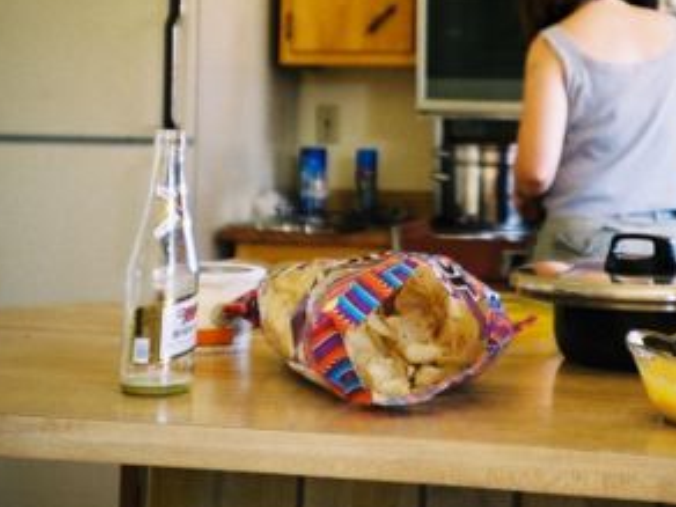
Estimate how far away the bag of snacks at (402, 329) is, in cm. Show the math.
Endpoints: (273, 350), (517, 321)
Actual size ≈ 22.9 cm
Size in pixels = √((517 - 273)² + (350 - 321)²) = 246 px
Focal length ≈ 1320 px
Distance from the camera = focal length · actual size / size in pixels = 1320 · 22.9 / 246 = 122.9 cm
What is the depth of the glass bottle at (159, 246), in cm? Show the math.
Endpoints: (172, 129), (155, 395)
Actual size ≈ 25.7 cm
Size in pixels = √((172 - 155)² + (395 - 129)²) = 267 px
Distance from the camera = focal length · actual size / size in pixels = 1320 · 25.7 / 267 = 127.1 cm
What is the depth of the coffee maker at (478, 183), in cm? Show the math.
Endpoints: (478, 118), (478, 232)
Actual size ≈ 30.3 cm
Size in pixels = 232 - 118 = 114 px
Distance from the camera = focal length · actual size / size in pixels = 1320 · 30.3 / 114 = 350.8 cm
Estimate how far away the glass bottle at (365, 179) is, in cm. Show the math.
Endpoints: (367, 146), (367, 221)
Actual size ≈ 21.5 cm
Size in pixels = 221 - 146 = 75 px
Distance from the camera = focal length · actual size / size in pixels = 1320 · 21.5 / 75 = 378.4 cm
